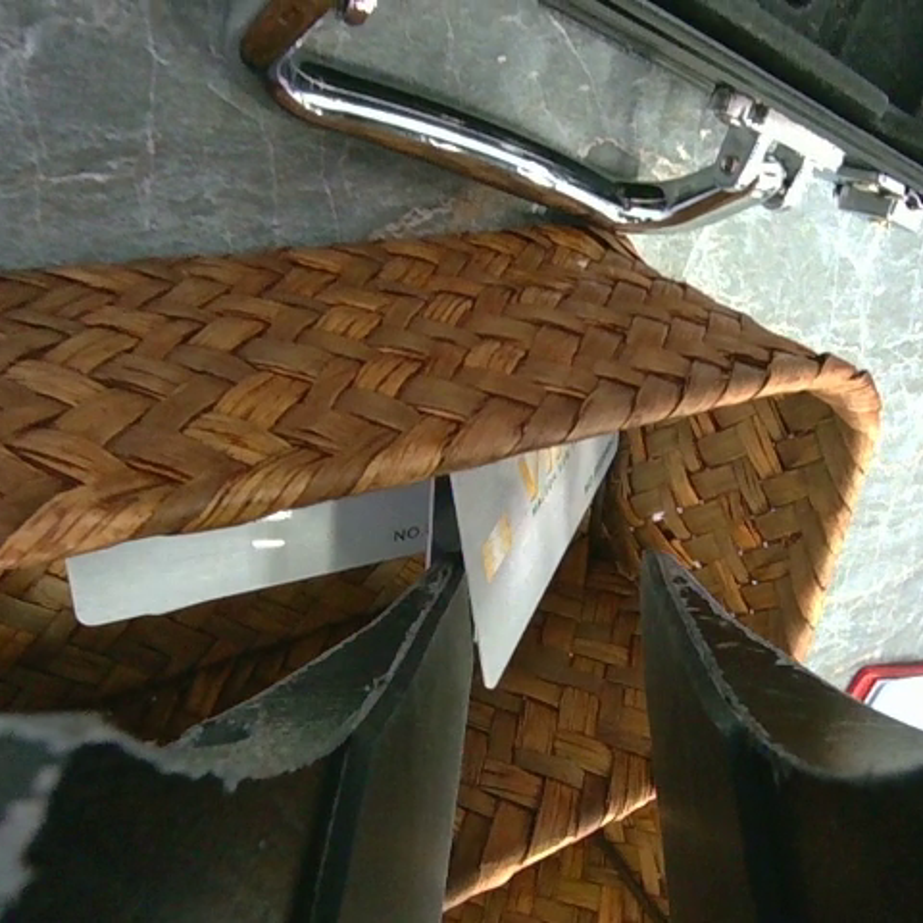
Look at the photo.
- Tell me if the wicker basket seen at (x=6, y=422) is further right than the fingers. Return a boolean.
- false
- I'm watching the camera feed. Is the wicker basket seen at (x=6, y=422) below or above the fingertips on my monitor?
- above
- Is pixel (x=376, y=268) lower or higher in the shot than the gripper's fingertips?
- higher
